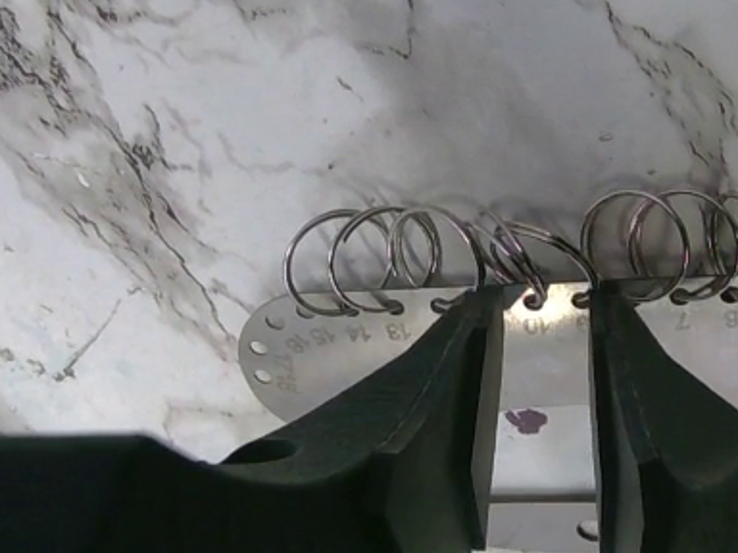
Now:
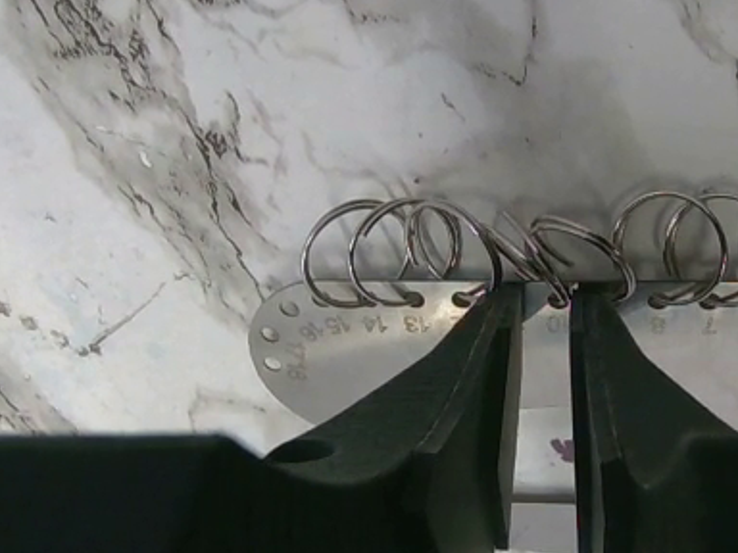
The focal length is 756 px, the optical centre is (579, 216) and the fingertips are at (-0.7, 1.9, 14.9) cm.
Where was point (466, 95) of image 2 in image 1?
[359, 75]
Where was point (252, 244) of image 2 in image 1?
[192, 250]
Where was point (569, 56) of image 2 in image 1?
[448, 22]
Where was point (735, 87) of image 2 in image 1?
[610, 29]
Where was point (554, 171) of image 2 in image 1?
[456, 139]
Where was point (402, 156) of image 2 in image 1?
[313, 144]
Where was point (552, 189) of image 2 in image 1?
[457, 156]
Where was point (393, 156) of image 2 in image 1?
[304, 145]
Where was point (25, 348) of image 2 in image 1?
[7, 380]
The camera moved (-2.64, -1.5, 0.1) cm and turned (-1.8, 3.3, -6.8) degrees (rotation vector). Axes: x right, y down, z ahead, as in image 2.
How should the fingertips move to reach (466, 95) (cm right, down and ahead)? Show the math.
Match in image 1: (359, 75)
Lens distortion: small
With the camera's turn undone = (359, 75) rotated by (1.8, -3.3, 6.8) degrees = (330, 19)
Disparity in x = 330 - 466 = -136 px
Pixels from centre = 330 - 579 = -249 px
Depth = (focal length · move right - pixels from centre · move ahead) / disparity = (756 · (-2.64) - (-249) · 0.1) / (-136) = (-1995.84 - (-24.9)) / (-136) = -1970.94 / (-136) = 14.5 cm
Right of the camera = (x - centre x) · depth / focal length = (466 - 579) · 14.5 / 756 = -2.2 cm
Down from the camera = (y - centre y) · depth / focal length = (95 - 216) · 14.5 / 756 = -2.3 cm
From the fingertips = (right, down, depth) - fingertips = (-2.2, -2.3, 14.5) - (-0.7, 1.9, 14.9) = (-1.5, -4.2, -0.4) cm
Between the fingers? no
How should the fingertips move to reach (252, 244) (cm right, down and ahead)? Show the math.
Match in image 1: (192, 250)
Lens distortion: small
With the camera's turn undone = (192, 250) rotated by (1.8, -3.3, 6.8) degrees = (135, 177)
Disparity in x = 135 - 252 = -117 px
Pixels from centre = 135 - 579 = -444 px
Depth = (focal length · move right - pixels from centre · move ahead) / disparity = (756 · (-2.64) - (-444) · 0.1) / (-117) = (-1995.84 - (-44.4)) / (-117) = -1951.44 / (-117) = 16.7 cm
Right of the camera = (x - centre x) · depth / focal length = (252 - 579) · 16.7 / 756 = -7.2 cm
Down from the camera = (y - centre y) · depth / focal length = (244 - 216) · 16.7 / 756 = 0.6 cm
From the fingertips = (right, down, depth) - fingertips = (-7.2, 0.6, 16.7) - (-0.7, 1.9, 14.9) = (-6.5, -1.3, 1.8) cm
Between the fingers? no
